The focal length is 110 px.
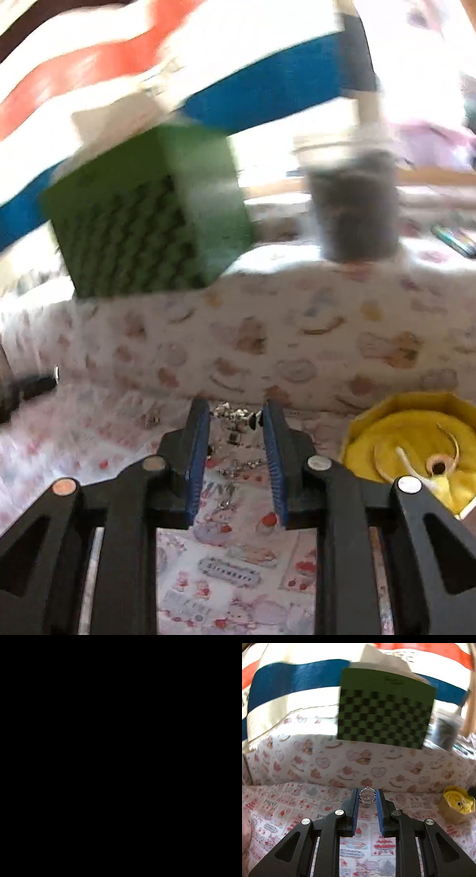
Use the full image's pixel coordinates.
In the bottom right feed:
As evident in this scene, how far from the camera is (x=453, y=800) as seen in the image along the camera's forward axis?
0.222 meters

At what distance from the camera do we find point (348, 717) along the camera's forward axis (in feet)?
0.583

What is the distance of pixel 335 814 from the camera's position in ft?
0.233

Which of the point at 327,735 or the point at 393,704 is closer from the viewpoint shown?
the point at 393,704

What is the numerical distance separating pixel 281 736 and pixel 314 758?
0.107 m

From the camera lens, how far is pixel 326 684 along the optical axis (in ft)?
0.565

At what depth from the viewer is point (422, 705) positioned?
154 millimetres

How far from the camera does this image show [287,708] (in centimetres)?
15.8

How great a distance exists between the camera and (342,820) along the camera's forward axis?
6.8cm

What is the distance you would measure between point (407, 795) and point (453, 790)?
0.171 m

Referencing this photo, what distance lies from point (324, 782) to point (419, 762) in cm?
24.5

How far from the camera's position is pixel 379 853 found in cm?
13.8

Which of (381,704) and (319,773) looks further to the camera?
(319,773)

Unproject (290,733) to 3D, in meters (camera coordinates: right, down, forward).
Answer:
(-0.168, -0.065, 0.225)

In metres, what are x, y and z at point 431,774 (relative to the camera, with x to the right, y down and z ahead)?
(0.195, 0.038, 0.252)

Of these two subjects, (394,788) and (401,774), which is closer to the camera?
(401,774)

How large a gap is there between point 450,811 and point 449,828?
0.156 ft
